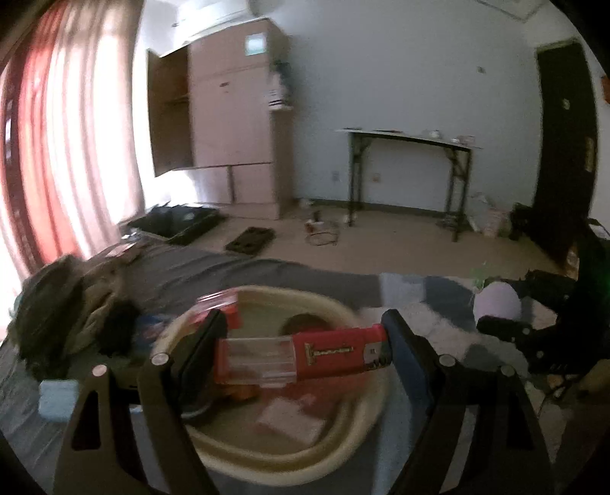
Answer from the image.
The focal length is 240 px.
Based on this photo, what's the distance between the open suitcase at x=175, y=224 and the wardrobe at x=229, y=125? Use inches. The distance is about 38.6 inches.
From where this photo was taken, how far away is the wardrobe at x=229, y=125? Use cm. Estimated at 168.6 centimetres.
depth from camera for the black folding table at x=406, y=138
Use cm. It's roughly 144.0 centimetres from the lens.
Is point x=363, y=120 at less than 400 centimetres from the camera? yes
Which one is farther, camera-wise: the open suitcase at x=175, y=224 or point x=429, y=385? It's the open suitcase at x=175, y=224.
